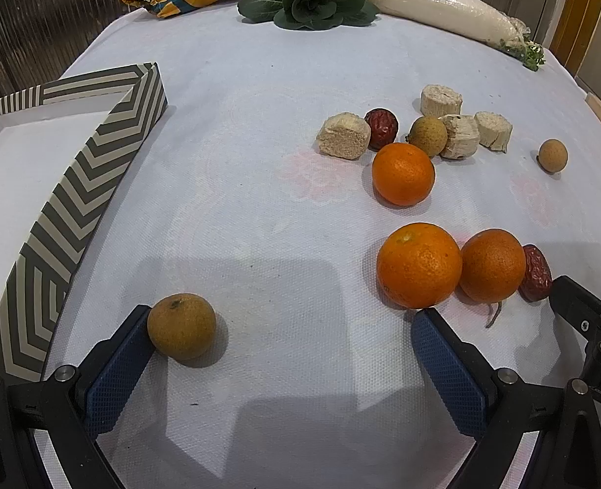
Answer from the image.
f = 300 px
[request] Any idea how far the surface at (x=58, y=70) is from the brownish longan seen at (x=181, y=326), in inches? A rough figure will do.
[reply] 39 inches or so.
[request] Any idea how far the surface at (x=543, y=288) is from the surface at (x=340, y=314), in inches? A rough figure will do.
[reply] 4 inches or so.
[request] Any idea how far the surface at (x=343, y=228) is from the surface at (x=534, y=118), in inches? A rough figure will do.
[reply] 10 inches or so.
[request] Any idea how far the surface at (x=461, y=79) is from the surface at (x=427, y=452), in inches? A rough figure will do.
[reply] 12 inches or so.
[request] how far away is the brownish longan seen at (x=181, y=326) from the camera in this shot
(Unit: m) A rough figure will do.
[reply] Depth: 0.09 metres.
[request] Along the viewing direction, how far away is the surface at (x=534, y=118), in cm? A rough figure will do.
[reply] I'd say 22 centimetres.
